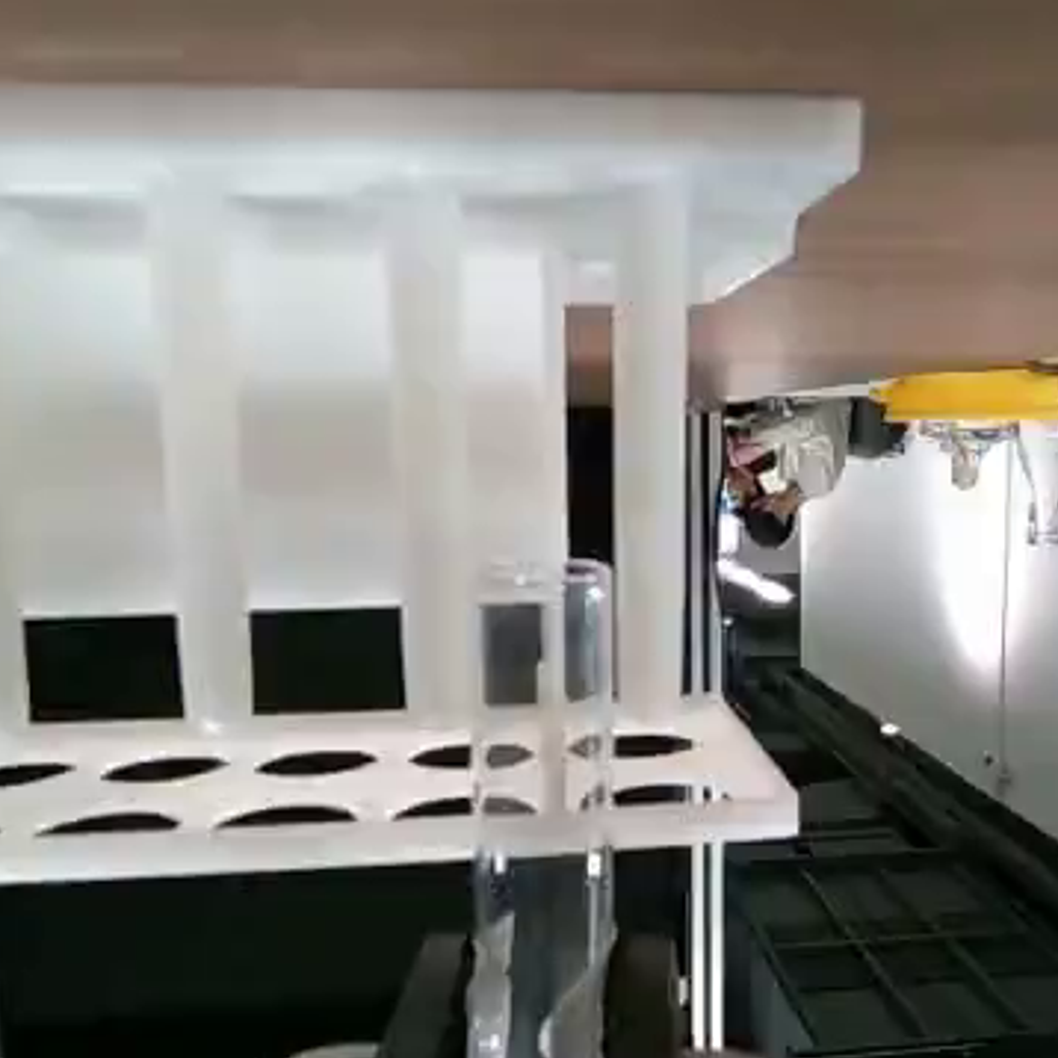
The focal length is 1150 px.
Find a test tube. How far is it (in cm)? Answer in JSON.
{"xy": [545, 622], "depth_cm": 13.5}
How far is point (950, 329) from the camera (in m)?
0.422
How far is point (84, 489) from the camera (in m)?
0.176
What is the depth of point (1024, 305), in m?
0.347
